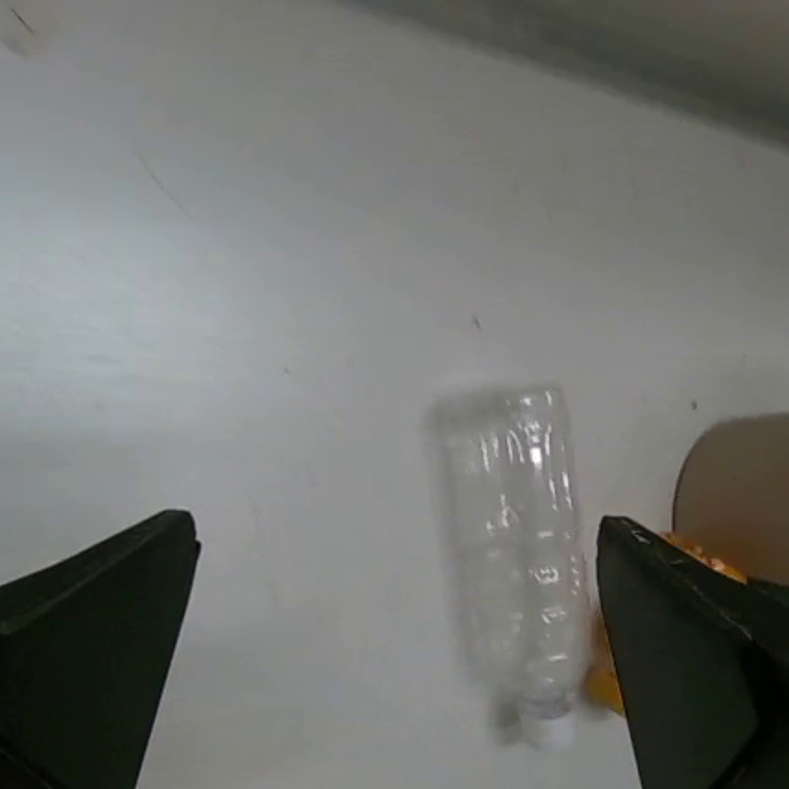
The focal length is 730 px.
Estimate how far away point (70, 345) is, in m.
0.330
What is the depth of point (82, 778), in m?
0.103
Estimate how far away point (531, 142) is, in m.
0.475
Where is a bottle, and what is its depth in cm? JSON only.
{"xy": [511, 498], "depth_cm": 45.7}
